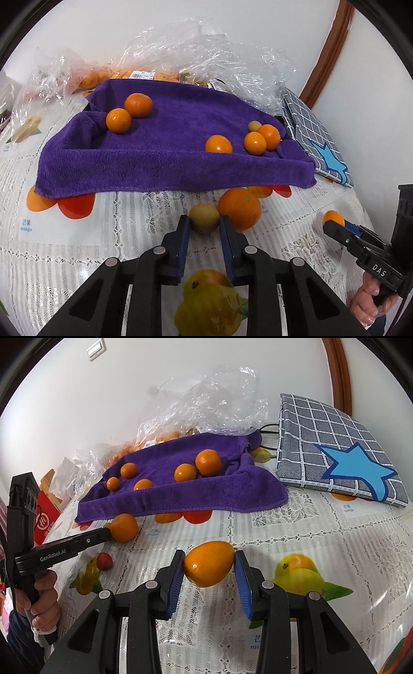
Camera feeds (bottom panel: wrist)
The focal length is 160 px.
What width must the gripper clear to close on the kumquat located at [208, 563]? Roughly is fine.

40 mm

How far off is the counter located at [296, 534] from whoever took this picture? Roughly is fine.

141 mm

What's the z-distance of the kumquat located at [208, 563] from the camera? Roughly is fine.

102 mm

